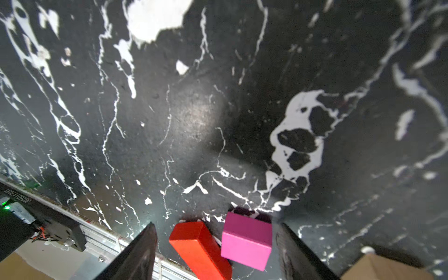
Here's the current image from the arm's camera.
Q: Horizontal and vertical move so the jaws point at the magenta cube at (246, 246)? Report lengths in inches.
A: 0.7 to the right; 0.4 down
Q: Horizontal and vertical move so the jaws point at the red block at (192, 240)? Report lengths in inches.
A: 0.8 to the left; 0.9 down
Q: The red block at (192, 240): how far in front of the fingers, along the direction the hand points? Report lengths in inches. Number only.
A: 0.4
